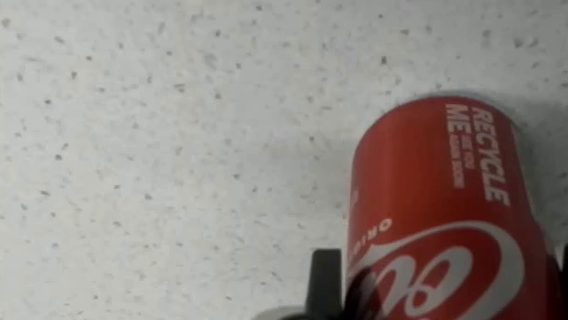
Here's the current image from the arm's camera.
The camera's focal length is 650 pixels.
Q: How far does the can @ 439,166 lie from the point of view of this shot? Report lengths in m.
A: 0.167
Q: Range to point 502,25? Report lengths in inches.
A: 7.2
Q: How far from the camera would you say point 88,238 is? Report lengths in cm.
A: 25.9
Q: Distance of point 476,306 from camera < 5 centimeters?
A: no
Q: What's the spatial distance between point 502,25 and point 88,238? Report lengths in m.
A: 0.173
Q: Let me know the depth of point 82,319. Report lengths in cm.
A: 29.3
